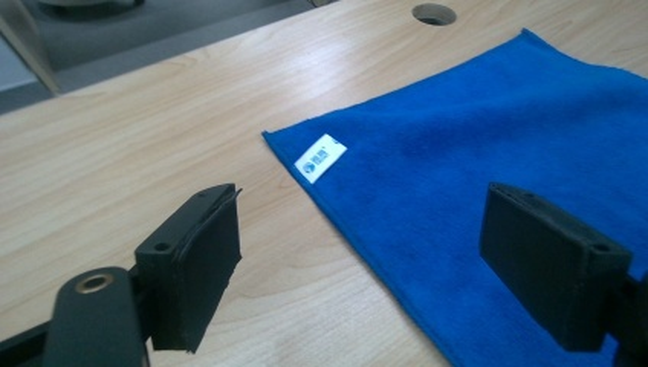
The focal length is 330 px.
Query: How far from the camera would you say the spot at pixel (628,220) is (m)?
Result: About 0.208 m
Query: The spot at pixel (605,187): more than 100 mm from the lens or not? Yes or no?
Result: Yes
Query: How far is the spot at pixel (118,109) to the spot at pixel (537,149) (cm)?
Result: About 32.7 cm
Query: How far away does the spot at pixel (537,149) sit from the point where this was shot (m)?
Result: About 0.245 m
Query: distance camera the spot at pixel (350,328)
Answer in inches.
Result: About 6.7 in
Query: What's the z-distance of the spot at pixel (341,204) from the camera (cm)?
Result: About 21.3 cm
